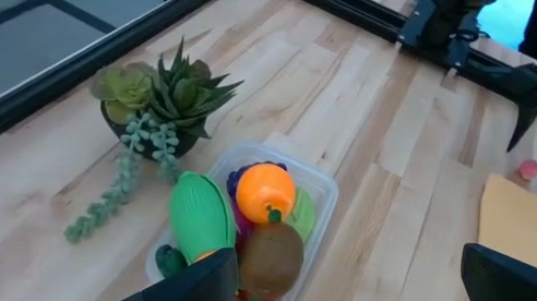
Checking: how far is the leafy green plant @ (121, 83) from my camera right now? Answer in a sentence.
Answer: From where the picture was taken, the leafy green plant @ (121, 83) is about 13.3 inches away.
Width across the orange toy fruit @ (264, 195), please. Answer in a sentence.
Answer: The true width of the orange toy fruit @ (264, 195) is 2.0 inches.
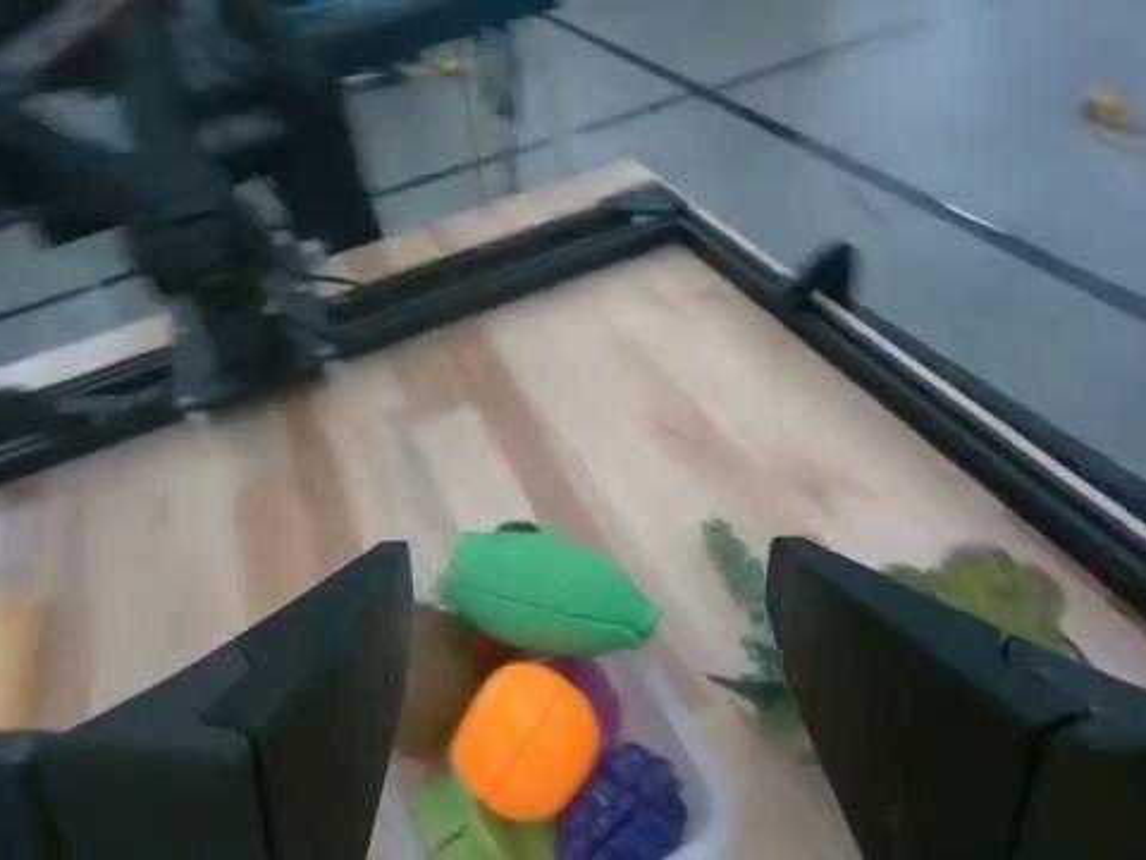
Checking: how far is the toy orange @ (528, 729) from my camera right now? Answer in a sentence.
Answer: From where the picture was taken, the toy orange @ (528, 729) is about 10.6 inches away.
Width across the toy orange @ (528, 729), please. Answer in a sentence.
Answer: The true width of the toy orange @ (528, 729) is 1.8 inches.
